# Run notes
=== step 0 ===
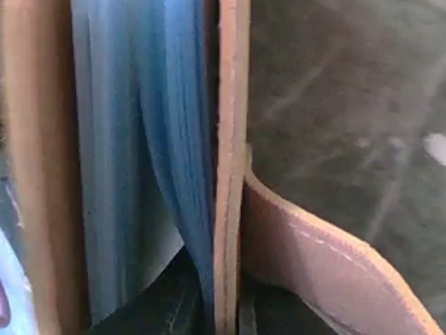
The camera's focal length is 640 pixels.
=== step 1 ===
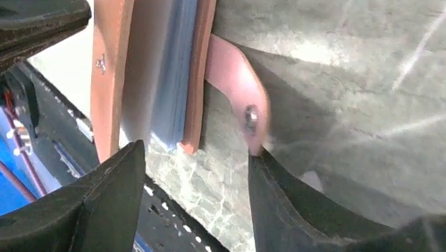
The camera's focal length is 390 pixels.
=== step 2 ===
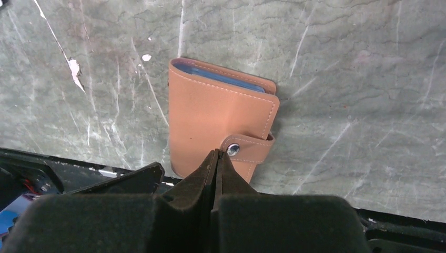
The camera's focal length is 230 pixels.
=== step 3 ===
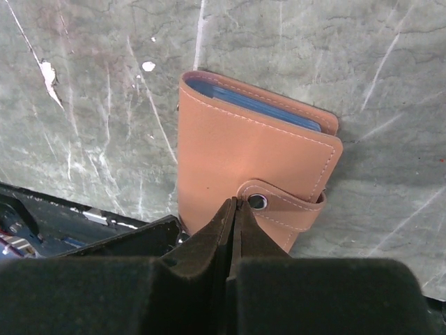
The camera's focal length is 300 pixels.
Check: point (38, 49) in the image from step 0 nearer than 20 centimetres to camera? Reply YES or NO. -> YES.
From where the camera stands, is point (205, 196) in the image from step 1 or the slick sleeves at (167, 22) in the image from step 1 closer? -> The slick sleeves at (167, 22) in the image from step 1.
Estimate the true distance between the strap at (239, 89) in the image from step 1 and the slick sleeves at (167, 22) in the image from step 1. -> 4 centimetres.
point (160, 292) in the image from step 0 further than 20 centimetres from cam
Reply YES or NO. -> NO.
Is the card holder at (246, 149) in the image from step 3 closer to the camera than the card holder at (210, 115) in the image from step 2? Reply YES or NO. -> YES.
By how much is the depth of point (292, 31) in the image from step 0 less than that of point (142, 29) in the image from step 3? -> 2 centimetres.
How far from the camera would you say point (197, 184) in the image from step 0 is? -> 10 centimetres.
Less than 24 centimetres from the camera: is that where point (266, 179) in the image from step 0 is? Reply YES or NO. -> YES.
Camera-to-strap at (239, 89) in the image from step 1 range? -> 15 centimetres.
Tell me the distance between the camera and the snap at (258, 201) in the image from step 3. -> 15 centimetres.
